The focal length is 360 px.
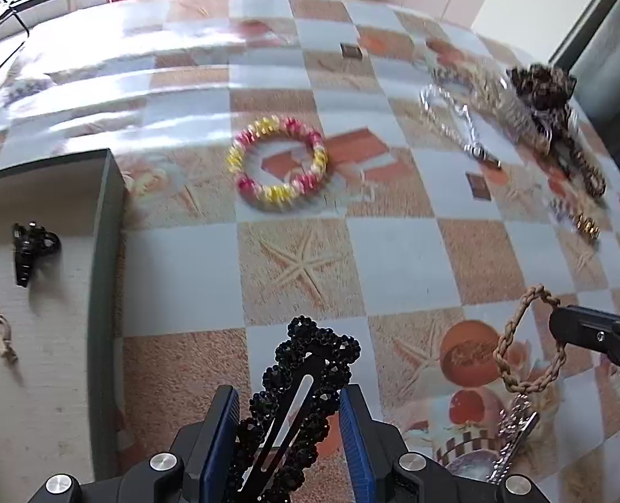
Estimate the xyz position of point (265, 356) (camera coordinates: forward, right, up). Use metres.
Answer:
(0.174, -0.023, -0.053)

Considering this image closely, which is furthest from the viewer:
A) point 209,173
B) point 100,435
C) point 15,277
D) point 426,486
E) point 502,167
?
point 502,167

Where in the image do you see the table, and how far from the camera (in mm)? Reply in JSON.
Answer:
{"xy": [400, 261], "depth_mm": 214}

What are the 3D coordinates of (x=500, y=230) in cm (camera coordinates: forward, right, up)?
(24.5, 14.6, 2.1)

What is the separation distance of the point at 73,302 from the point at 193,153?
0.407 feet

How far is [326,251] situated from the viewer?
0.207m

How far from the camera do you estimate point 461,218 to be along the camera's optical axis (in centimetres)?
24.1

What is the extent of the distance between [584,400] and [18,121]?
52.1 cm

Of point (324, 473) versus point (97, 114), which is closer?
point (324, 473)

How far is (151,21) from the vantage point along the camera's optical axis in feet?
0.972

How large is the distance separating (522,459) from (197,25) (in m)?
0.460

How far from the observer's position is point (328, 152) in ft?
0.803

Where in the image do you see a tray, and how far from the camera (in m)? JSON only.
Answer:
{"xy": [107, 255], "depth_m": 0.163}

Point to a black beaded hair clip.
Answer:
(291, 422)

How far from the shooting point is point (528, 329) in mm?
211

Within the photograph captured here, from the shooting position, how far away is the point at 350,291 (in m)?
0.199

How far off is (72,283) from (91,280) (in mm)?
44

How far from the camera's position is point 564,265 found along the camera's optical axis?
0.248 metres

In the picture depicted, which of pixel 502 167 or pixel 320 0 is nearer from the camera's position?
pixel 502 167

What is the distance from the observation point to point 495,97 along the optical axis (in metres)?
0.302
